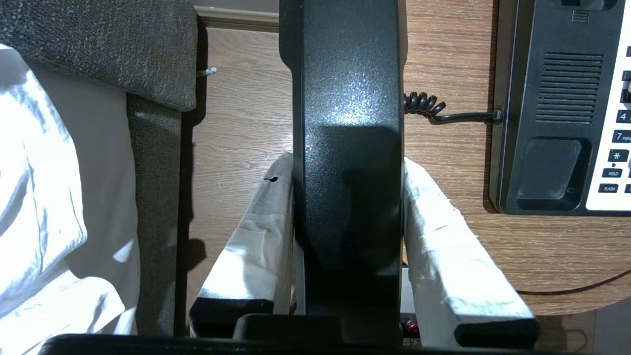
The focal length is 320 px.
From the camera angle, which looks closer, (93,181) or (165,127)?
(93,181)

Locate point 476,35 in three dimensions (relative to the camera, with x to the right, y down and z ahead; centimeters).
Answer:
(14.1, -12.9, 28.1)

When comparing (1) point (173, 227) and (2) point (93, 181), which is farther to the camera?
(1) point (173, 227)

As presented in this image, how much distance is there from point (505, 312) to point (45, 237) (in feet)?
1.34

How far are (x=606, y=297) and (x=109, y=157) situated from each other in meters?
0.61

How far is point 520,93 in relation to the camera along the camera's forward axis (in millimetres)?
244

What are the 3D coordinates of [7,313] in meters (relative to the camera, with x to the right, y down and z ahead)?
(-0.288, 0.123, 0.295)

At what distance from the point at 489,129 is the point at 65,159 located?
0.41 metres

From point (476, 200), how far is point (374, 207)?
242mm

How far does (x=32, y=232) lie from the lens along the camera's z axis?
1.024 ft

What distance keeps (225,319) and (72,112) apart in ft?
1.46

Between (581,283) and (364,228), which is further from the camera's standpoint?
(581,283)

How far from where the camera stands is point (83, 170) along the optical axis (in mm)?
403

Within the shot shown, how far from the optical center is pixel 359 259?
8.8 cm

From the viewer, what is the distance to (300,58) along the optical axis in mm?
86

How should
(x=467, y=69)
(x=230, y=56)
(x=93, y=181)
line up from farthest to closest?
(x=230, y=56) > (x=93, y=181) > (x=467, y=69)

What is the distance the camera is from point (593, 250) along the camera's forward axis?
29.4cm

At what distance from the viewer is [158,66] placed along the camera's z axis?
21.05 inches

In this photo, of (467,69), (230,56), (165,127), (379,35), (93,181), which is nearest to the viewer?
(379,35)

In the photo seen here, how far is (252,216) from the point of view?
78mm

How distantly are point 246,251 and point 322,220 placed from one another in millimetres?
26

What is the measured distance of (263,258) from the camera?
6.6 centimetres

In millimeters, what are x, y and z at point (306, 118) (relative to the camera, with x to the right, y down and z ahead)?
(-3, -17, 86)
